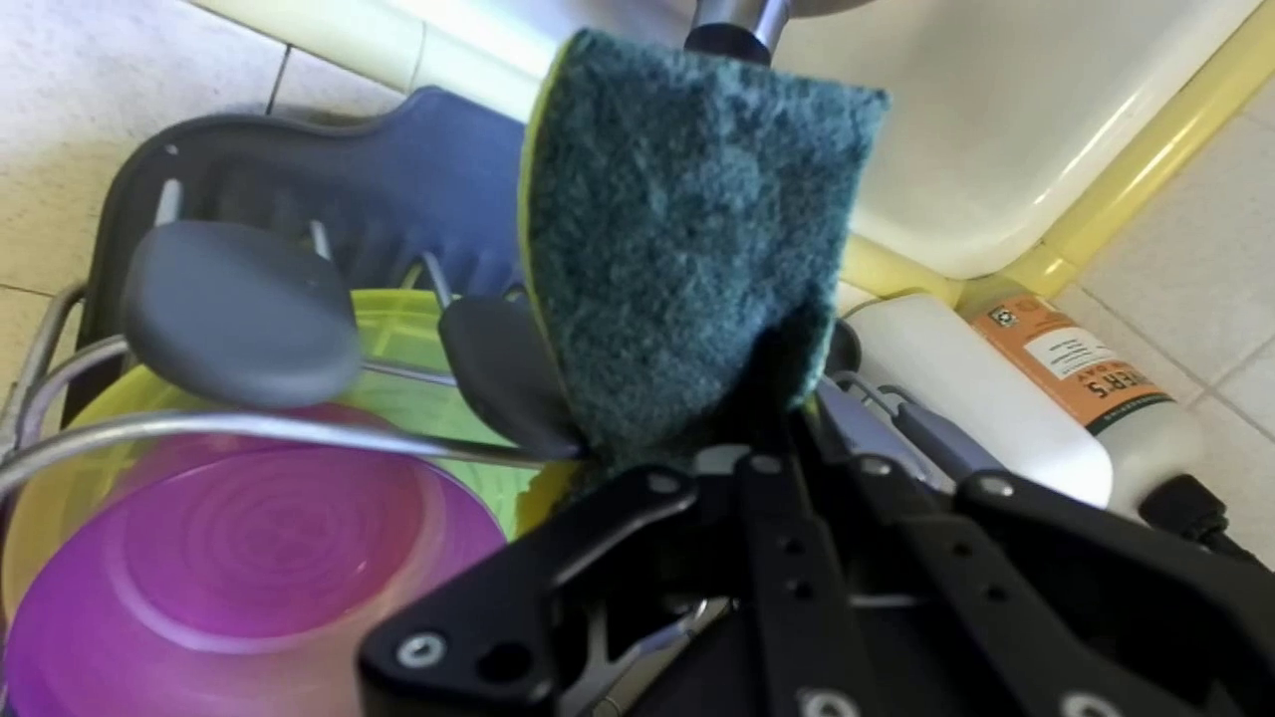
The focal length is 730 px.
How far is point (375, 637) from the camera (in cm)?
8.5
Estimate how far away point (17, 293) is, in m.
0.240
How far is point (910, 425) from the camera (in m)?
0.280
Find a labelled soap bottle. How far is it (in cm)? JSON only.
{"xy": [1131, 414], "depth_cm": 32.7}
